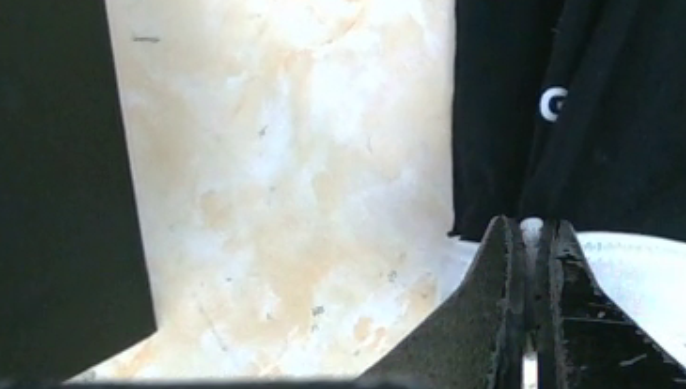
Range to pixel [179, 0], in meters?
roughly 0.226 m
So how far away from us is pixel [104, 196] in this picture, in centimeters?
roughly 22.2 cm
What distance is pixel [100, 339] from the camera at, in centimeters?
roughly 21.3 cm
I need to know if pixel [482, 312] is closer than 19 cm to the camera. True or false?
true
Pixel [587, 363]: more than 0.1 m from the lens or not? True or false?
false
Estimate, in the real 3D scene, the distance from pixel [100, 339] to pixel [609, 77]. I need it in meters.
roughly 0.136 m
